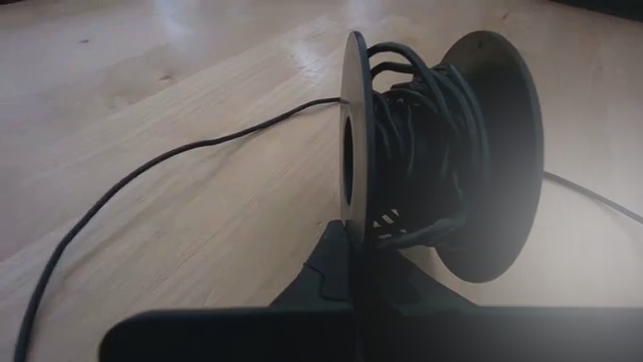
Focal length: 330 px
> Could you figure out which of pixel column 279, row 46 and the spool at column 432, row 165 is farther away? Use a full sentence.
Given pixel column 279, row 46 and the spool at column 432, row 165, the farther one from the lens is pixel column 279, row 46.
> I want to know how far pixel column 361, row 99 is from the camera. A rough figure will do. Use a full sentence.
Pixel column 361, row 99 has a depth from the camera of 3 inches.
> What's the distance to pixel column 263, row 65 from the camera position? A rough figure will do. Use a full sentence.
The depth of pixel column 263, row 65 is 8 inches.
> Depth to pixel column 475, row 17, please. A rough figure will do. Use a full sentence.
The photo places pixel column 475, row 17 at a depth of 12 inches.
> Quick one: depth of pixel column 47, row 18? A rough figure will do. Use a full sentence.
Pixel column 47, row 18 lies at roughly 9 inches from the camera.
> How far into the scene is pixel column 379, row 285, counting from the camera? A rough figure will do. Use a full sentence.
The depth of pixel column 379, row 285 is 3 inches.
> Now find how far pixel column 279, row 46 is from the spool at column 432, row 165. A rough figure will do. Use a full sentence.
As the crow flies, the spool at column 432, row 165 to pixel column 279, row 46 is 7 inches.
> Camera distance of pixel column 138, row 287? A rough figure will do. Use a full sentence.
The estimated depth of pixel column 138, row 287 from the camera is 4 inches.
